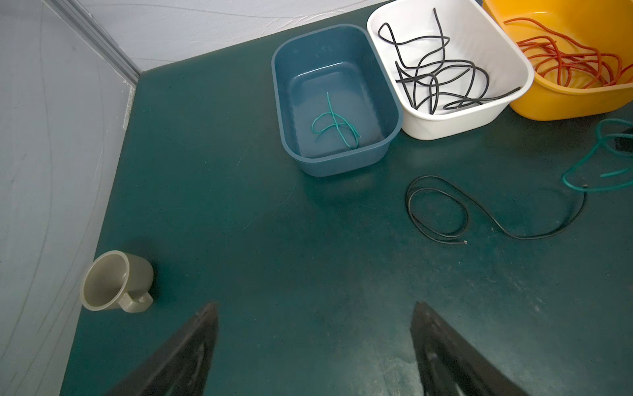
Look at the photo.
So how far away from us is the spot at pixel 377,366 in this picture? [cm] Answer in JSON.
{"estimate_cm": 24}
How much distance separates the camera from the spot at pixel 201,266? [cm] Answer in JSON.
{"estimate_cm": 32}
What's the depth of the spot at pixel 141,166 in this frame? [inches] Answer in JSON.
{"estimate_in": 16}
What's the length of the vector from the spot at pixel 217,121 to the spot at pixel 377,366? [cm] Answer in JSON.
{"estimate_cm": 44}
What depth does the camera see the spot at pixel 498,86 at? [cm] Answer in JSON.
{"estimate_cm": 32}
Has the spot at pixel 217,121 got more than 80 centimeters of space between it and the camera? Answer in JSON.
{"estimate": false}
